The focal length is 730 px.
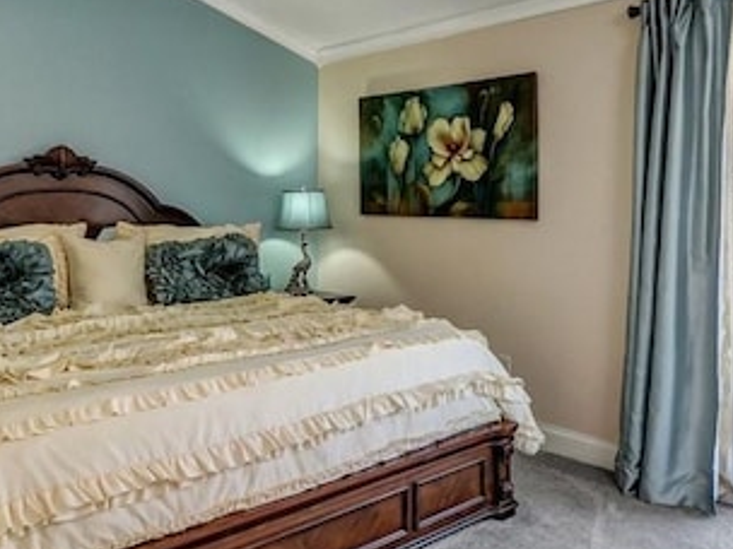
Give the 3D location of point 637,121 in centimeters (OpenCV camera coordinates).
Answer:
(126, -71, 328)

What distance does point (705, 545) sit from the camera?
9.35 ft

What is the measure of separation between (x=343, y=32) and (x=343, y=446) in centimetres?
316

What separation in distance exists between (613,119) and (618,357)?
1.17 metres

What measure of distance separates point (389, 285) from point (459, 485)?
2027mm

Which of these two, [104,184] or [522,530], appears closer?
[522,530]

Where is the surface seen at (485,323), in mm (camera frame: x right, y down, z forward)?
(697, 274, 4230)

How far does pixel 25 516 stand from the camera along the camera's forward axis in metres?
1.90

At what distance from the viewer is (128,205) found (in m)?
4.40

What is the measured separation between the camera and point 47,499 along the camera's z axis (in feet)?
6.36

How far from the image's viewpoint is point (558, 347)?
3862 millimetres

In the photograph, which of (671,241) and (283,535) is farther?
(671,241)

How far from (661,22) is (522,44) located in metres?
0.87

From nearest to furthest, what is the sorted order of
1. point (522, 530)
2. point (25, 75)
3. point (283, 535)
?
point (283, 535), point (522, 530), point (25, 75)

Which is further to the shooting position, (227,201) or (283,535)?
(227,201)

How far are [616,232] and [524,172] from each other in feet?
2.01

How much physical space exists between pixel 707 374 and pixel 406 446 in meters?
1.38

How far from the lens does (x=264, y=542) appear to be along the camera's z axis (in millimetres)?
2384

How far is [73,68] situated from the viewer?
4.17 meters

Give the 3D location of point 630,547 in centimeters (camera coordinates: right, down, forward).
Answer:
(101, 103, 284)

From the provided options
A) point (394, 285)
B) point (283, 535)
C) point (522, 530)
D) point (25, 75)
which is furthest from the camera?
point (394, 285)

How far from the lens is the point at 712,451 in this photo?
3120 millimetres

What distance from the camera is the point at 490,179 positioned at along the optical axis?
4.05m
